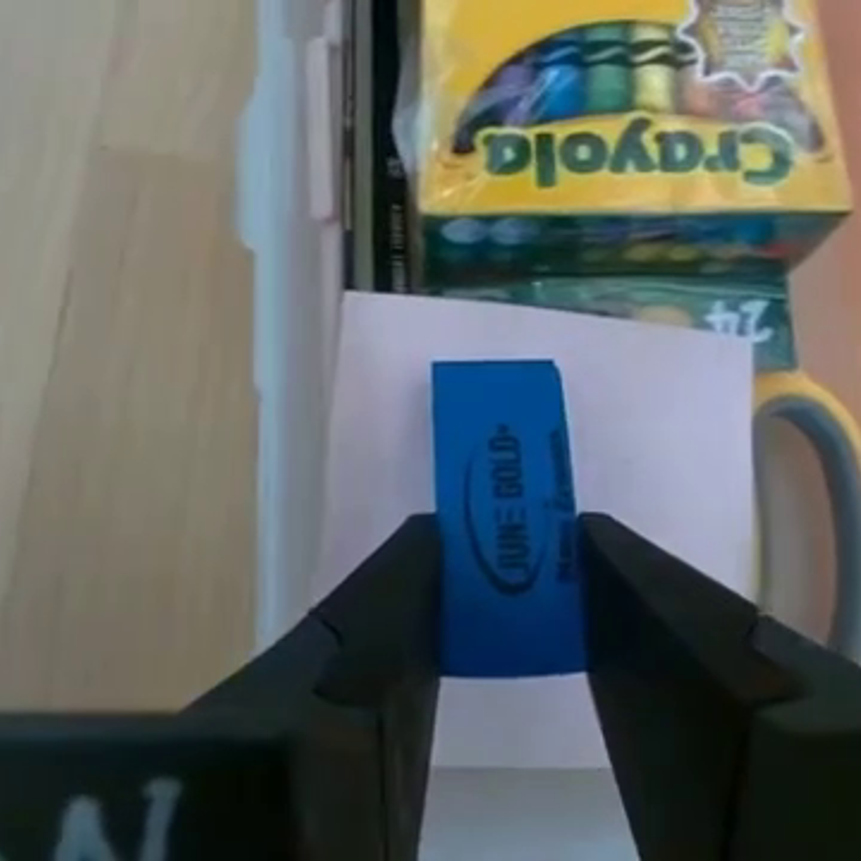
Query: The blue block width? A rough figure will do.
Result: 2 cm
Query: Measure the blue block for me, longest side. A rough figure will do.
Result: 5 cm
